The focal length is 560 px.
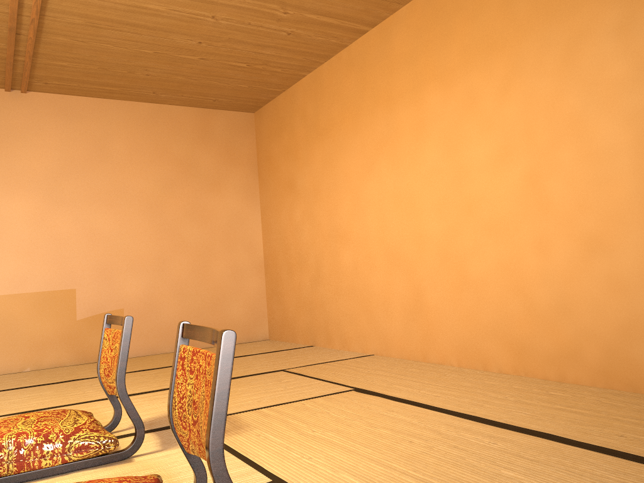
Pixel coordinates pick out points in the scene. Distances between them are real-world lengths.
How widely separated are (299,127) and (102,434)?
3.76 metres

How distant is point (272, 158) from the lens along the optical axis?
582 centimetres

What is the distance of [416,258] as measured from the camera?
3915 millimetres

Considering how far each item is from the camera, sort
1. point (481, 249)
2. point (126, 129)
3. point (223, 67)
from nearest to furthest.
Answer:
point (481, 249) → point (223, 67) → point (126, 129)

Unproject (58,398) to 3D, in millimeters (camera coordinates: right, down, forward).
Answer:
(-1647, 912, 3489)

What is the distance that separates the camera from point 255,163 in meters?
6.14

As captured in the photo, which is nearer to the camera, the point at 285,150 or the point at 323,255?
the point at 323,255

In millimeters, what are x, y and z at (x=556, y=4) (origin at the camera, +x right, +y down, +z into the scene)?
(1214, -1288, 2890)

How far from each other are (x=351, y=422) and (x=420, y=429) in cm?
33

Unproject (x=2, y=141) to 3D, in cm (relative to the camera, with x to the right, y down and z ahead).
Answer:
(-281, -97, 491)

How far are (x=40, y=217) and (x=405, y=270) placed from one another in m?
3.32

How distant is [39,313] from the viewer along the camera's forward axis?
4958mm

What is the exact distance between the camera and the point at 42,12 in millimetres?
3661

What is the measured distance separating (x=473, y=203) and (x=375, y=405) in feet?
4.73

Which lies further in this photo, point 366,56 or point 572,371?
point 366,56

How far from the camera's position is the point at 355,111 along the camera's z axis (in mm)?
4495

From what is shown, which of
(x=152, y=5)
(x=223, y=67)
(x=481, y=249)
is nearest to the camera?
(x=481, y=249)

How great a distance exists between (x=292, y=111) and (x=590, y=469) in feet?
14.3

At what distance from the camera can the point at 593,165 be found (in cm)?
275

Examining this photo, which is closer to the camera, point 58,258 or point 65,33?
point 65,33

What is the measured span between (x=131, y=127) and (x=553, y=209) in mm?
4126

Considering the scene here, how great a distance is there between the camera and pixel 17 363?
484 centimetres

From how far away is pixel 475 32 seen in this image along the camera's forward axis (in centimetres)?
337
